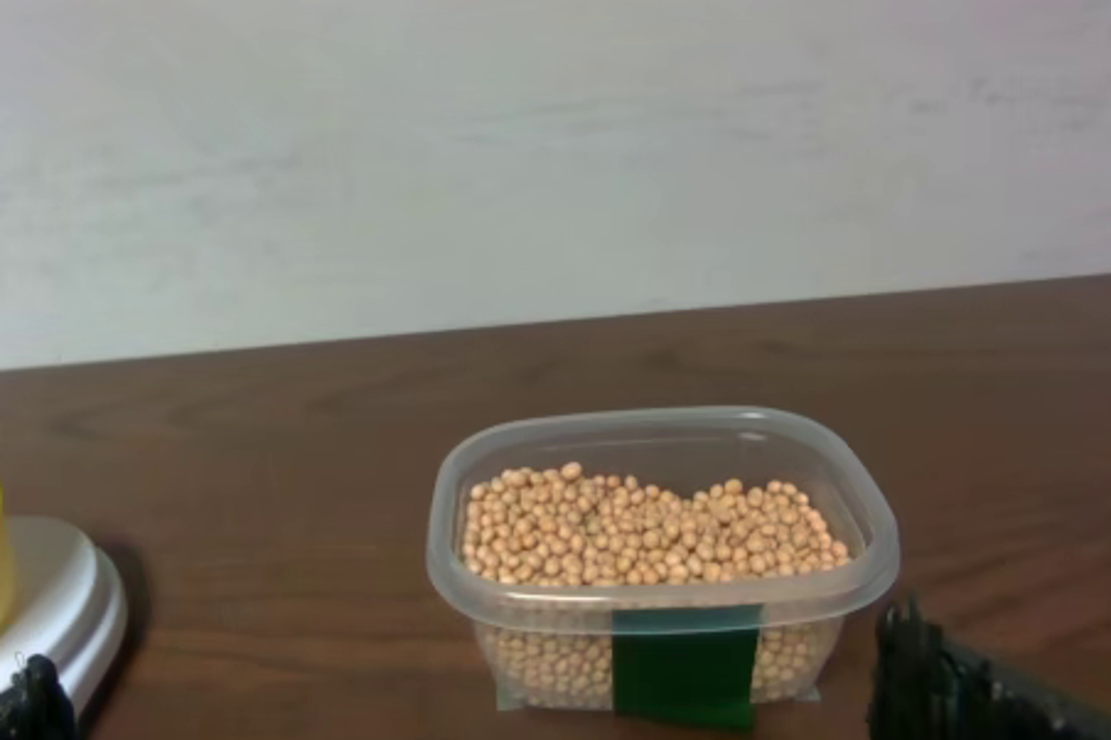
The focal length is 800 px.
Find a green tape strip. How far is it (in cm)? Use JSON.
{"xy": [682, 672], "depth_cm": 27.2}
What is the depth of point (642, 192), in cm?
55.8
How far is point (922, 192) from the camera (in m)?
0.544
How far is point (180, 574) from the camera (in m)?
0.400
